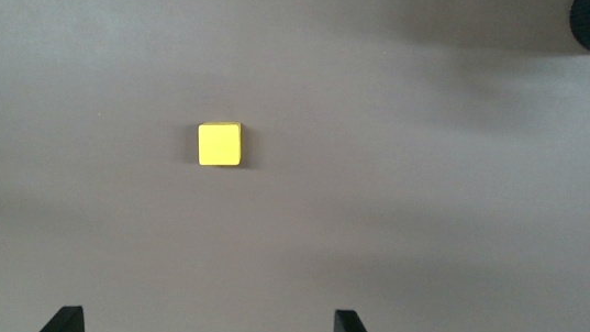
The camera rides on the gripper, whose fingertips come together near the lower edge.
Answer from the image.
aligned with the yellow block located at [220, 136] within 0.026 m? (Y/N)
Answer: N
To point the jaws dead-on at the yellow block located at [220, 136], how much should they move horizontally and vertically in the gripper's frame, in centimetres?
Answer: 1.1 cm to the left, then 5.3 cm up
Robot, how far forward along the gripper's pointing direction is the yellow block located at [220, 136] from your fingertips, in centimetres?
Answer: 37.1 cm
